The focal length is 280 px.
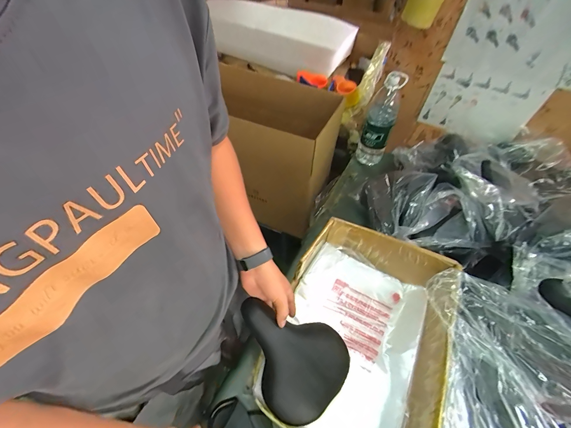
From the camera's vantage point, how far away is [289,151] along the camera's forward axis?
38.74 inches

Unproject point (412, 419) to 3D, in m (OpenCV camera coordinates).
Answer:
(0.231, 0.374, 0.502)

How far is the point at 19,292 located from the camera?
0.173 metres

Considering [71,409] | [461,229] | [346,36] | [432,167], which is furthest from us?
[346,36]

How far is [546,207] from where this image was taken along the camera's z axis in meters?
0.638

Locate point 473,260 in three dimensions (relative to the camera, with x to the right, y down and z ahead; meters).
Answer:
(0.507, 0.126, 0.744)

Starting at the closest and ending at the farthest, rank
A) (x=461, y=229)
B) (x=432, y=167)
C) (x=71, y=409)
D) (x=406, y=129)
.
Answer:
1. (x=71, y=409)
2. (x=461, y=229)
3. (x=432, y=167)
4. (x=406, y=129)

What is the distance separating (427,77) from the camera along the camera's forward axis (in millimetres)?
931

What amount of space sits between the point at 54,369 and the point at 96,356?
3.2 centimetres

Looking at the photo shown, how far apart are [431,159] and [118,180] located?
0.859 m

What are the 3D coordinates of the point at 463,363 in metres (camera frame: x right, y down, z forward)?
(0.297, 0.250, 0.460)

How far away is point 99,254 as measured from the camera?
21.0 cm

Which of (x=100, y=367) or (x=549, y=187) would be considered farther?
(x=549, y=187)

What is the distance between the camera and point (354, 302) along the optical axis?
703mm

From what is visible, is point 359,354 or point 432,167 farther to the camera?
point 432,167

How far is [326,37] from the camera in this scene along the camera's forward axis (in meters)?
1.210

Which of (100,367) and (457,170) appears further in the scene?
(457,170)

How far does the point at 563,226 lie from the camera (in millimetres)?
541

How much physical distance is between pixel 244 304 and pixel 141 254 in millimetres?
331

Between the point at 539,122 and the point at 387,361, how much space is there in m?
0.762

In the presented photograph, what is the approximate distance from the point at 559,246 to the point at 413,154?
0.420m

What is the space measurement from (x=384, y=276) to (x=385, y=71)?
2.241 ft

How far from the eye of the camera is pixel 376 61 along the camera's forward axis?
1.260m
